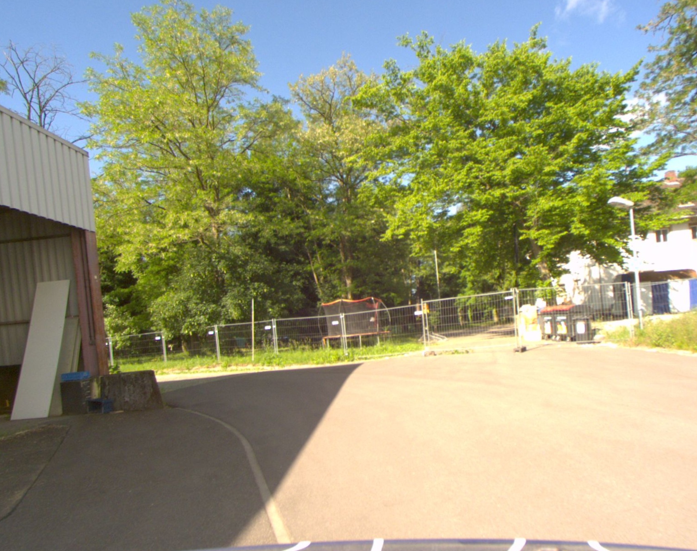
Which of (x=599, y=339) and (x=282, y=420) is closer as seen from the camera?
(x=282, y=420)

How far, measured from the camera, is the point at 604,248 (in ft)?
57.8

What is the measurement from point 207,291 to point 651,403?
20077 mm

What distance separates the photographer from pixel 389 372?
12.2 metres

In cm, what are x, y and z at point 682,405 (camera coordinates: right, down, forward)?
(461, 177, 521)

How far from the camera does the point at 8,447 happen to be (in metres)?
6.79

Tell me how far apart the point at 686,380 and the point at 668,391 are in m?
1.08

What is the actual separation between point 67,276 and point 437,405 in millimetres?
8478

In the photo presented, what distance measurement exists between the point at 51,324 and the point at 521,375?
400 inches

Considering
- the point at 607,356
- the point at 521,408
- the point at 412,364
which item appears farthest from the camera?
the point at 412,364

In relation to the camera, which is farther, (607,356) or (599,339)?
(599,339)

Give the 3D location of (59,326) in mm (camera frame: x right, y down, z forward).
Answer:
(-6110, 1139, 9422)

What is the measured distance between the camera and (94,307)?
9.54 m

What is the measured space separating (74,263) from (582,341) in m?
13.9

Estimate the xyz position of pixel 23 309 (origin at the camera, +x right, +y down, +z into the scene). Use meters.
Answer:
(-7.12, 0.81, 9.88)

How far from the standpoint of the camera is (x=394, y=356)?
16919mm

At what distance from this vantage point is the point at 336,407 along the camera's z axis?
8075 mm

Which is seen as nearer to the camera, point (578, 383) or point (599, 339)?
point (578, 383)

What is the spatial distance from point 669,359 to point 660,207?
14504 millimetres

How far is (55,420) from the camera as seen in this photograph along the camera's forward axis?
8.54 m

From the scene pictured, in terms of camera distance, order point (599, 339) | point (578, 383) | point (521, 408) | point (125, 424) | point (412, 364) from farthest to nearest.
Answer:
point (599, 339) → point (412, 364) → point (125, 424) → point (578, 383) → point (521, 408)

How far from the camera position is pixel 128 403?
345 inches

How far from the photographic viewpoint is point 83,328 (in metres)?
9.49
